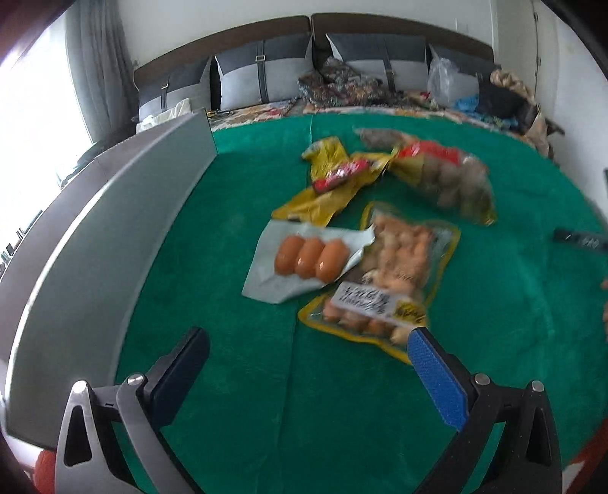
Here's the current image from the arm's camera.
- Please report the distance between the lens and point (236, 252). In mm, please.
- about 210 millimetres
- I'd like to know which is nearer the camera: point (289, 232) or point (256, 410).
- point (256, 410)
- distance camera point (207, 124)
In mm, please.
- about 337 millimetres
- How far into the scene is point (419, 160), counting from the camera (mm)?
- about 189 millimetres
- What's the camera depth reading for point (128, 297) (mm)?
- about 176 millimetres
